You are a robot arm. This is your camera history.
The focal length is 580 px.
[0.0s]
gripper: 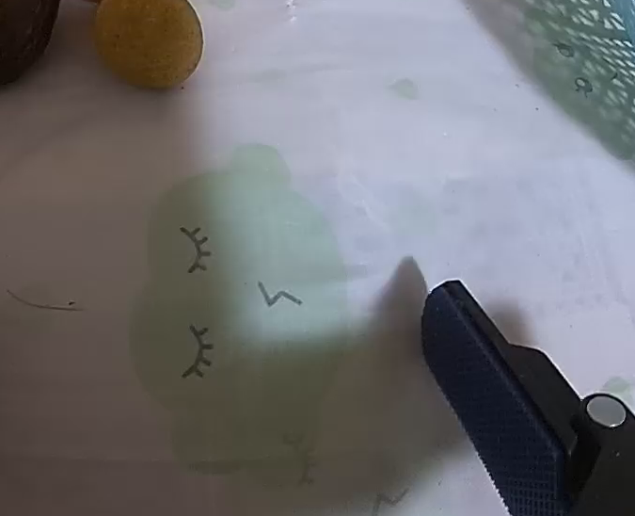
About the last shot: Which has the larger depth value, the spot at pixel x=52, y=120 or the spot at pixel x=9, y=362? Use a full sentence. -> Between the spot at pixel x=52, y=120 and the spot at pixel x=9, y=362, the more distant from the lens is the spot at pixel x=52, y=120.
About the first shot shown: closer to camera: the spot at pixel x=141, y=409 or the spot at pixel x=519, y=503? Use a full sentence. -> Of the two, the spot at pixel x=141, y=409 and the spot at pixel x=519, y=503, the one nearest the camera is the spot at pixel x=519, y=503.
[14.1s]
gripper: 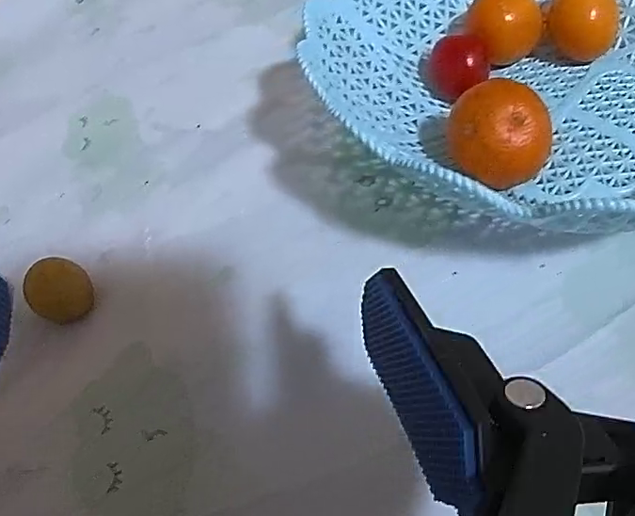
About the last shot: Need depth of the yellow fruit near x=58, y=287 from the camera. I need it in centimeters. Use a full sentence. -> Relative to the camera, the yellow fruit near x=58, y=287 sits at a depth of 20.1 centimeters.
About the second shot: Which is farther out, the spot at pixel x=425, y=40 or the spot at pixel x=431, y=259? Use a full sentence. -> In terms of distance to the camera, between the spot at pixel x=425, y=40 and the spot at pixel x=431, y=259 the larger belongs to the spot at pixel x=425, y=40.
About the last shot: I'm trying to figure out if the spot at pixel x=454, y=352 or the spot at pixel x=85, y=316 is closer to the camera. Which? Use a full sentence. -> Of the spot at pixel x=454, y=352 and the spot at pixel x=85, y=316, the lower depth value goes to the spot at pixel x=454, y=352.
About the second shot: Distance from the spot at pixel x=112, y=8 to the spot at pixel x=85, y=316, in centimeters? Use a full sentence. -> Taking depth into account, the spot at pixel x=85, y=316 and the spot at pixel x=112, y=8 are 29.5 centimeters apart.
